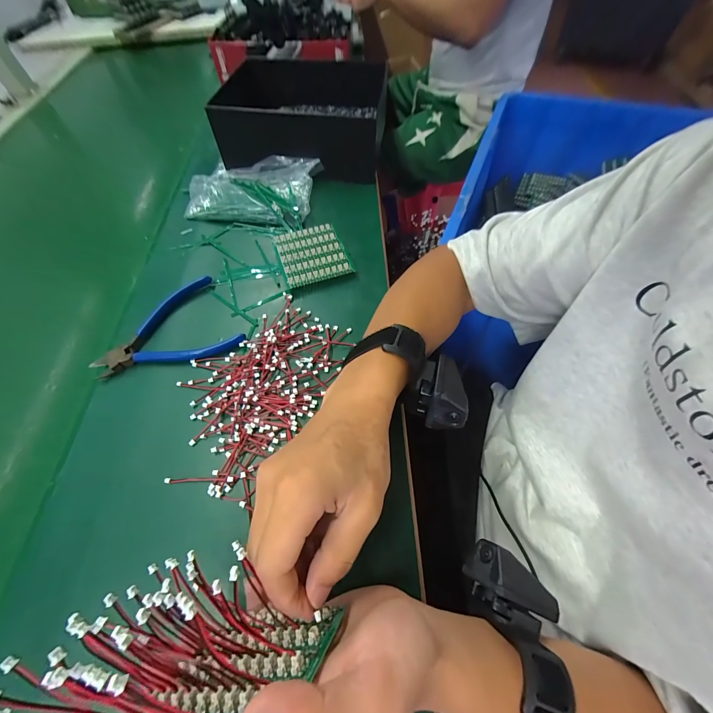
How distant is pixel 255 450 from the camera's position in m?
0.276

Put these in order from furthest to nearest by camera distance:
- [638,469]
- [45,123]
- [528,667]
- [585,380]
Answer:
[45,123] > [585,380] > [638,469] > [528,667]

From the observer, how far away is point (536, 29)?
2.507 ft

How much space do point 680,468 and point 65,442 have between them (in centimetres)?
48.9

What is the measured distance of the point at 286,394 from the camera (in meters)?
0.299

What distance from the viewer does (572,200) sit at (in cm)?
25.8

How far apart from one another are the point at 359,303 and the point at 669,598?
0.339m

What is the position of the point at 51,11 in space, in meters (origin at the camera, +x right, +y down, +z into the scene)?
(-0.976, -1.101, 1.013)

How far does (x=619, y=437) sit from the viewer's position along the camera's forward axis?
0.826ft

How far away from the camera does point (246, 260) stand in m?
0.404

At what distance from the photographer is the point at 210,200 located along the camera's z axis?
1.435 ft

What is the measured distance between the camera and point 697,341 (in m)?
0.179

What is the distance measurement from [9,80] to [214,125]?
2.151 ft

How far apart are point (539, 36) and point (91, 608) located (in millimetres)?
1298

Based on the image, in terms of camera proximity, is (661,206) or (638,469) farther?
(638,469)

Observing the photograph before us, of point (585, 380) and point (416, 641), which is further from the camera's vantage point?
point (585, 380)

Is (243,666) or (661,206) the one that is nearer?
(243,666)

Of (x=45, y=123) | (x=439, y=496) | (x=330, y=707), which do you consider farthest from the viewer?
(x=45, y=123)

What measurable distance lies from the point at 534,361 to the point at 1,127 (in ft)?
3.610

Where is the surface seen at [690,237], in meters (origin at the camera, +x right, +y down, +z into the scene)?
(0.204, -0.073, 0.193)

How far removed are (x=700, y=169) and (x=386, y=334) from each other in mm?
210

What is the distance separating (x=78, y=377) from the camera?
32.1 centimetres

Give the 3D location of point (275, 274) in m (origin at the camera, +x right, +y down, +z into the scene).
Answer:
(-0.099, -0.101, 0.388)
